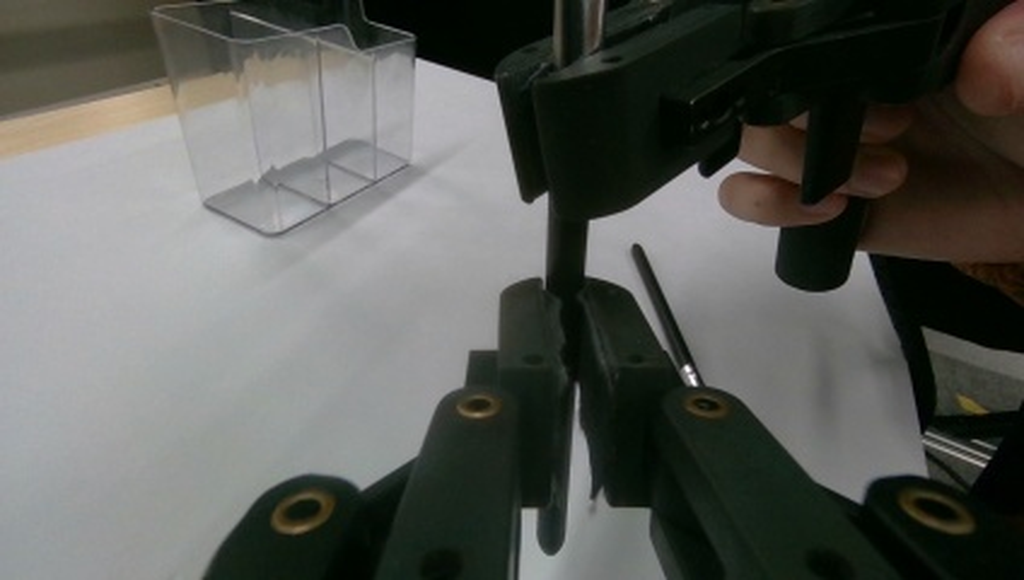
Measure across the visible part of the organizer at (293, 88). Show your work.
Physical size ~ 13.1 cm
Edge pixels: (179, 118), (411, 118)
Size in pixels = 411 - 179 = 232 px
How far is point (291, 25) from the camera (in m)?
0.298
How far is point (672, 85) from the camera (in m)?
0.089
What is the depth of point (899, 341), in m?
0.292
